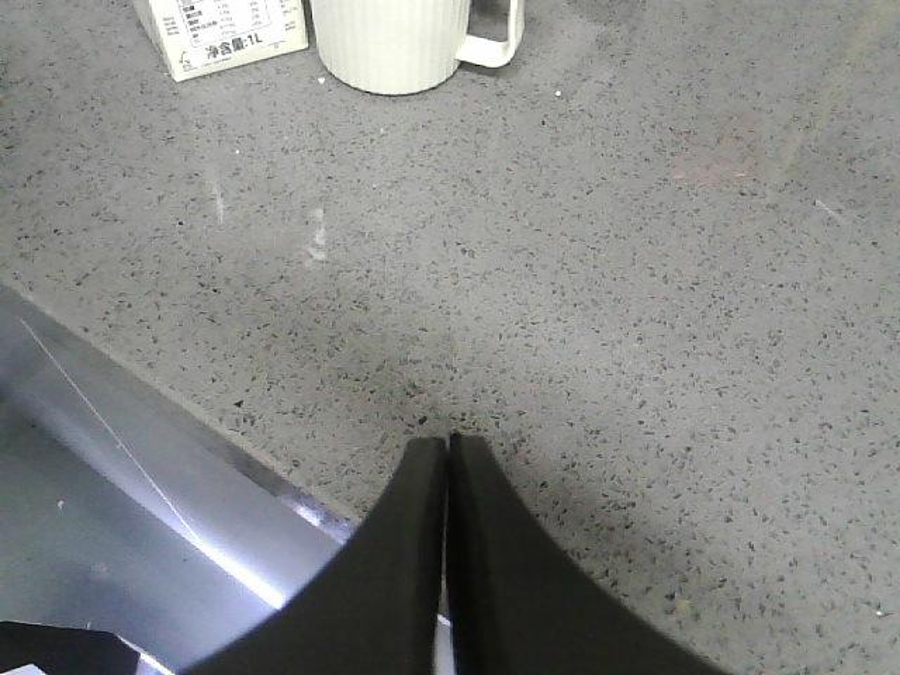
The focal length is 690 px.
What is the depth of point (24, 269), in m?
0.27
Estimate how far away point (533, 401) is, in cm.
25.2
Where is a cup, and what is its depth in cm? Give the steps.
Pixel: (380, 45)
Edges: (318, 47), (516, 47)
Size in the image = 516 - 318 = 198 px
Actual size ~ 9.5 cm
Depth = focal length * actual size / size in the image = 690 * 9.5 / 198 = 33.1 cm
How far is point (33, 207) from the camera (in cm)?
28.8
